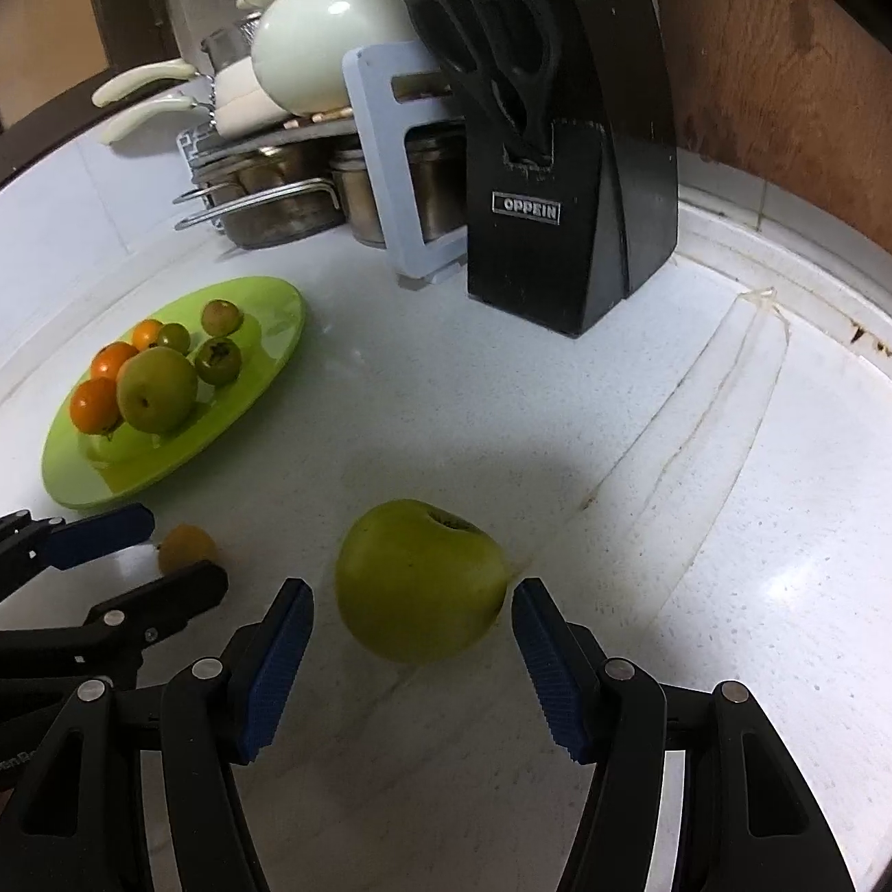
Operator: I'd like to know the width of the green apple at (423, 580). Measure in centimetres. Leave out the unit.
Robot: 4.6
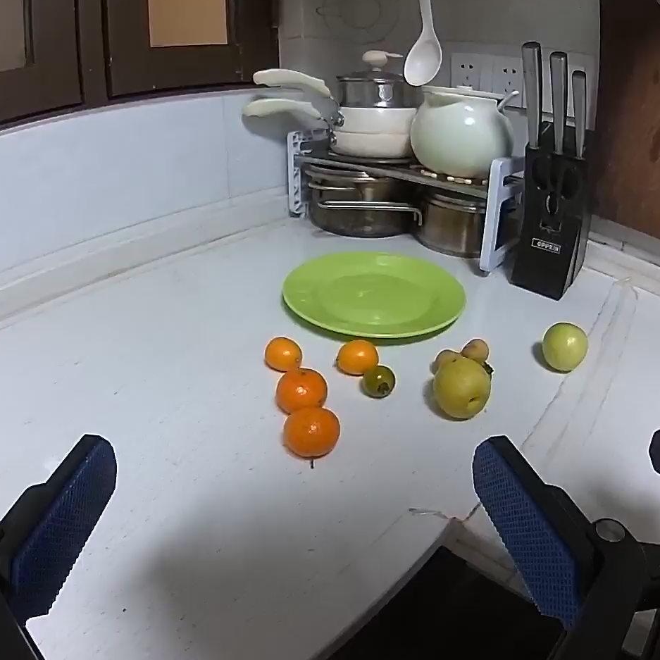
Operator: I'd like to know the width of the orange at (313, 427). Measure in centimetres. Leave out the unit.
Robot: 4.1
